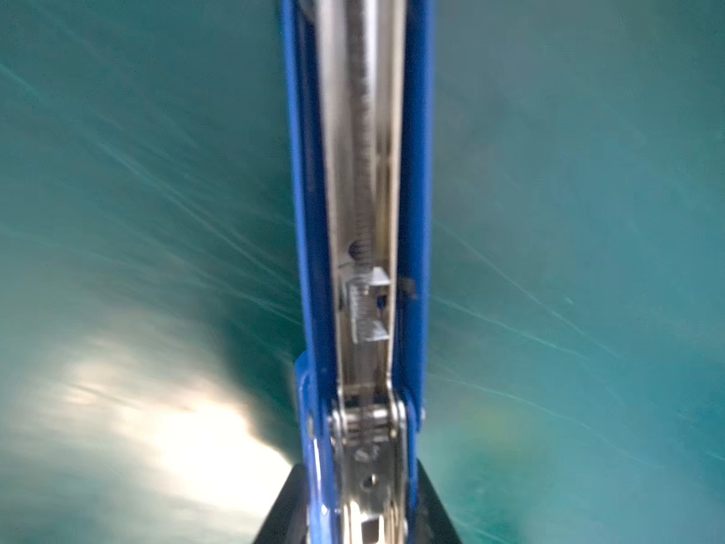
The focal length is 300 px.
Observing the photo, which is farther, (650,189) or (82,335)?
(650,189)

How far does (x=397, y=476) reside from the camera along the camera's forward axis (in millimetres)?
73

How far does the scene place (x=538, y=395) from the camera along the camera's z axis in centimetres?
11.1

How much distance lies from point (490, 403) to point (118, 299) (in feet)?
0.384

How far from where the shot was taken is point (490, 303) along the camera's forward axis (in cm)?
9.7

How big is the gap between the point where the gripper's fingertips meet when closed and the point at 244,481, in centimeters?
3.5

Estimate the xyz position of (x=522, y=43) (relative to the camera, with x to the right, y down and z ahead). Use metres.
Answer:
(0.040, -0.053, 0.080)

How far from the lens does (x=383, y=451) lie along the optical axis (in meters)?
0.071

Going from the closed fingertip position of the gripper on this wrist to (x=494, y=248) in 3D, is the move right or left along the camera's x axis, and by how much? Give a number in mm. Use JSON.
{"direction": "right", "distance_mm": 43}

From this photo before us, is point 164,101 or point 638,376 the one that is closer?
point 164,101

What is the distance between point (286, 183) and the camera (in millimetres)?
75

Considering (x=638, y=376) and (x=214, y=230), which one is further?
(x=638, y=376)

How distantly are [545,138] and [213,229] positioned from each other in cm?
9.2

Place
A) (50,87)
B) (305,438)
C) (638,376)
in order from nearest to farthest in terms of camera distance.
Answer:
(50,87)
(305,438)
(638,376)

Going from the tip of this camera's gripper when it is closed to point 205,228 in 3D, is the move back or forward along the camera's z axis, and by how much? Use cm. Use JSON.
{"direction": "back", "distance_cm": 1.8}

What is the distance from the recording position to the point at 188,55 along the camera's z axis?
0.214 feet

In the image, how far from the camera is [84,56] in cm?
6.1

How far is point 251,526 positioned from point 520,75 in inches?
5.90

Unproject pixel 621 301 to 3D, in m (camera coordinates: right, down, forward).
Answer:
(0.090, 0.010, 0.108)

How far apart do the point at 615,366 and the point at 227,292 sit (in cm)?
13.9

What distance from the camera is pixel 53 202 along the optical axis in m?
0.065

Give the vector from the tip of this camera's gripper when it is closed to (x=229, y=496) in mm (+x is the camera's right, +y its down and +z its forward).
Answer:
(-39, 12, 2)

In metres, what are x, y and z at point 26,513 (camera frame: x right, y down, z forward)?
(-0.096, 0.064, 0.080)

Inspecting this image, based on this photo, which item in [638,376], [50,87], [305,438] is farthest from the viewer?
[638,376]

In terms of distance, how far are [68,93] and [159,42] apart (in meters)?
0.021

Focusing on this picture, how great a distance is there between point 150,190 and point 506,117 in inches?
3.56

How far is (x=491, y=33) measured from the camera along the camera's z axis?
0.078m
